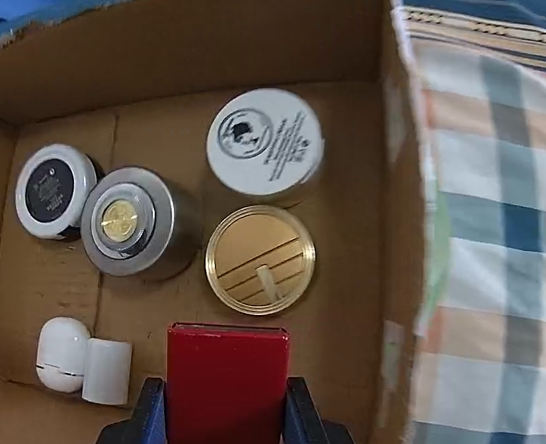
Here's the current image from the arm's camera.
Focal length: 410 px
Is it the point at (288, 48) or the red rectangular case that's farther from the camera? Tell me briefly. The point at (288, 48) sits farther back.
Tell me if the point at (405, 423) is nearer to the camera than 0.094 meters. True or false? false
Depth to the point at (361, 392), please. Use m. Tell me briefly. 0.230 meters from the camera.
